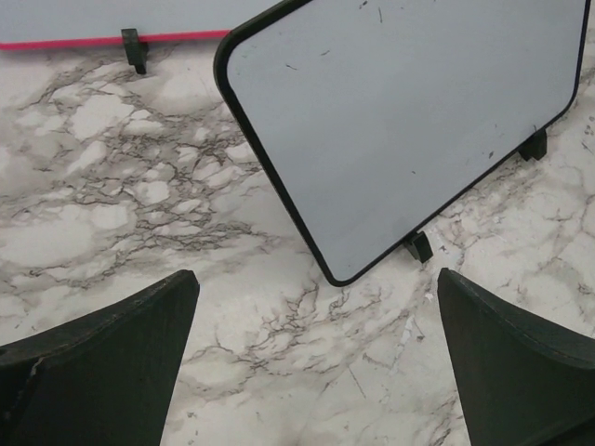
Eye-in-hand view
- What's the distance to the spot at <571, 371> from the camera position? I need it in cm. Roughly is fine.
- 6 cm.
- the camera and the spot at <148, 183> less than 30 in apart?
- Yes.
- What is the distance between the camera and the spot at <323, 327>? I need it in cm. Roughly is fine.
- 34 cm.
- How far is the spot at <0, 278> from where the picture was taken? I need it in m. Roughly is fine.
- 0.36 m.
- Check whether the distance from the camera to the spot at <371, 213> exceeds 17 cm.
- Yes.
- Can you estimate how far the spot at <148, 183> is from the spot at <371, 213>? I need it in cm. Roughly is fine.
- 21 cm.
